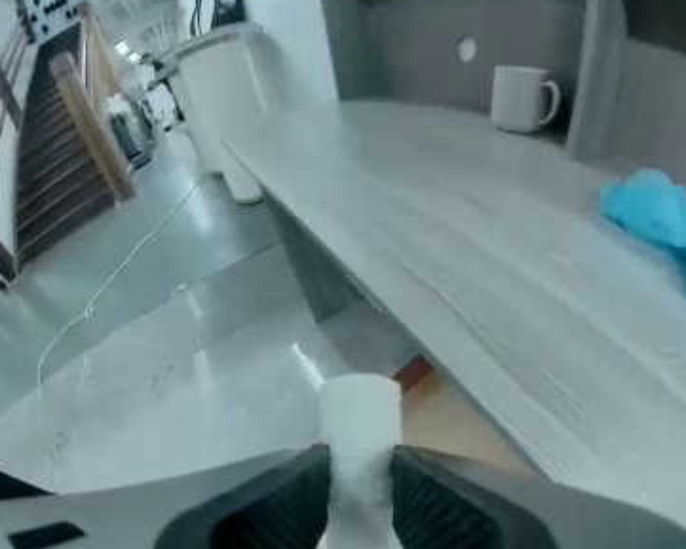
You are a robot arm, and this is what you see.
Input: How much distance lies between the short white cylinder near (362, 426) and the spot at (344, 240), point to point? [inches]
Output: 6.4 in
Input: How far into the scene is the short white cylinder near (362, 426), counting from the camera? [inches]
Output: 4.0 in
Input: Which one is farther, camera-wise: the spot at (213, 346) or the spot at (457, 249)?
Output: the spot at (213, 346)
